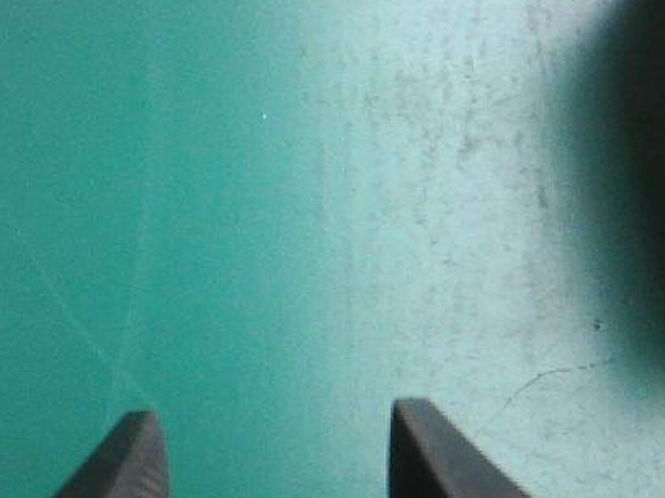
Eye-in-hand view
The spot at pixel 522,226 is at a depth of 30.5cm.
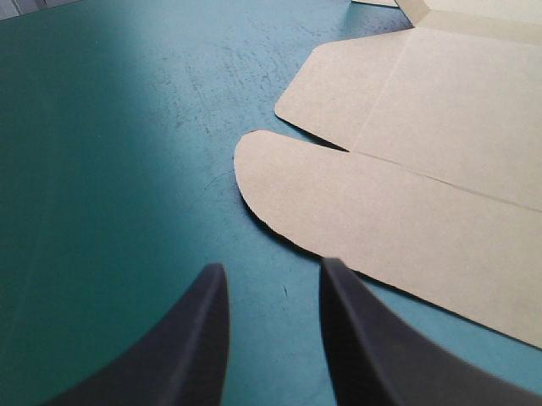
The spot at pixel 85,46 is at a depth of 54.8cm.
